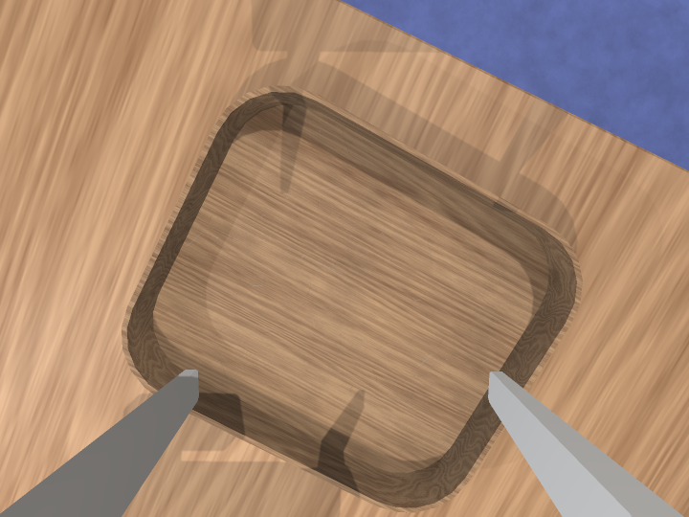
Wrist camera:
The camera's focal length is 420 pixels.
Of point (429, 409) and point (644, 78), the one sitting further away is point (644, 78).
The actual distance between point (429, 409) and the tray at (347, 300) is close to 9.8 cm.
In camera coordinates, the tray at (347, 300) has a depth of 28.4 cm.
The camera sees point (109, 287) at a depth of 28.7 cm.
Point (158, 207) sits 27.9 cm from the camera.
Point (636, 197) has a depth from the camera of 27.6 cm.
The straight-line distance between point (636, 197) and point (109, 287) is 35.8 cm.
